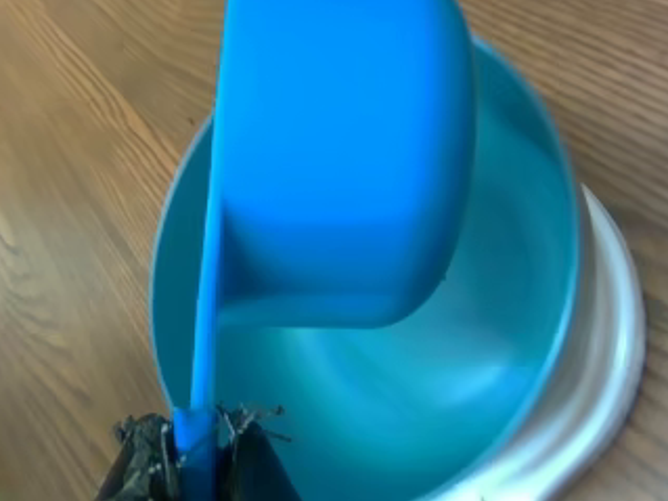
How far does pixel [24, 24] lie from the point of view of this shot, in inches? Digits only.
25.1
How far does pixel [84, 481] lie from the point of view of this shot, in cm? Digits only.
42.8
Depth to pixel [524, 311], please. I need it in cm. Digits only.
26.1
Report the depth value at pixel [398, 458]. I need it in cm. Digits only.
25.8
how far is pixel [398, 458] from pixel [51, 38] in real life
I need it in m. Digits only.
0.517
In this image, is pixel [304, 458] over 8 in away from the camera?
yes
